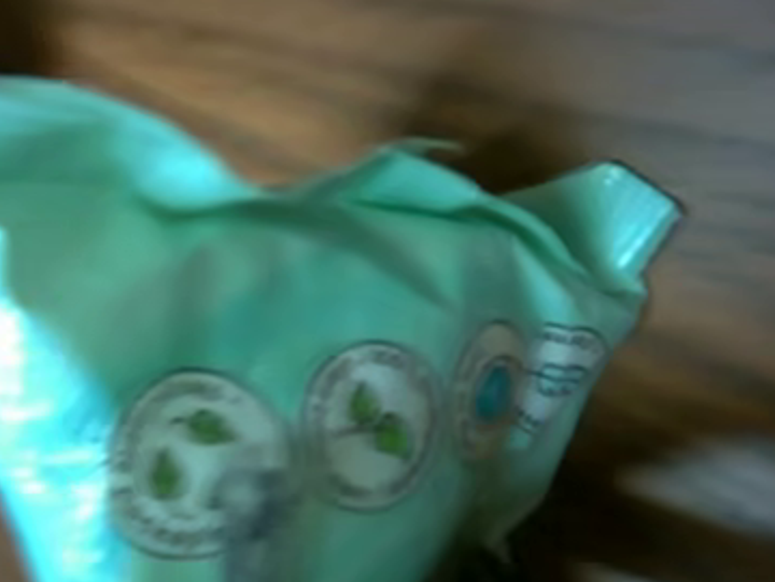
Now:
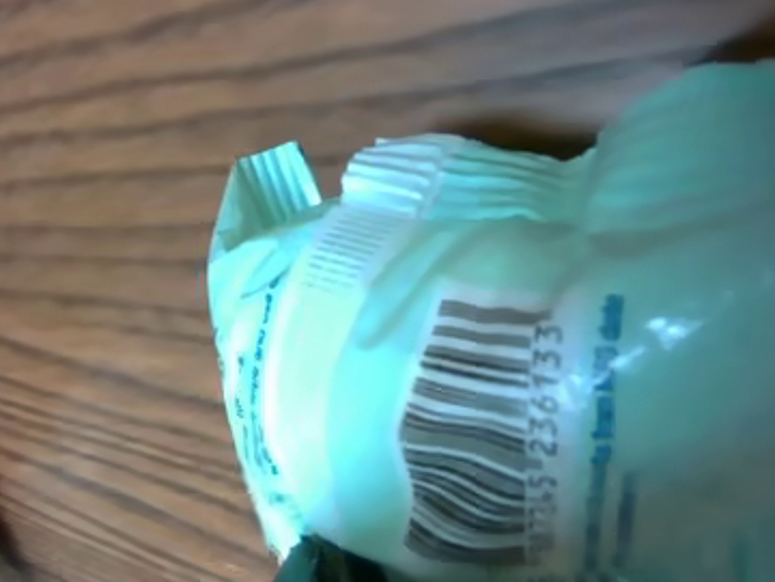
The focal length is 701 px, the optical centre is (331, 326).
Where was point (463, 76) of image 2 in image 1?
out of view
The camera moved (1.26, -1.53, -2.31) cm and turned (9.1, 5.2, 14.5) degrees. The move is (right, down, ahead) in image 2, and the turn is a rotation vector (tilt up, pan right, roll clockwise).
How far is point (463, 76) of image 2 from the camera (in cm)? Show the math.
In image 1: out of view, so can't triangulate
Estimated depth ≈ 8.6 cm
